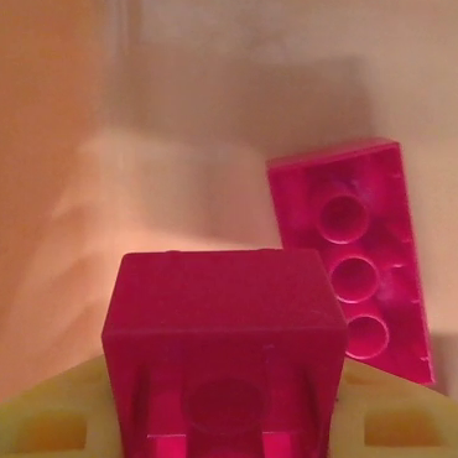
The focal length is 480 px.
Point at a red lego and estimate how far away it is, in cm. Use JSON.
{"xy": [225, 341], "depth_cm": 6.2}
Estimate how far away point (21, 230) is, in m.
0.110
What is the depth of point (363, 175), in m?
0.115
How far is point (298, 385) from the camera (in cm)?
6.5
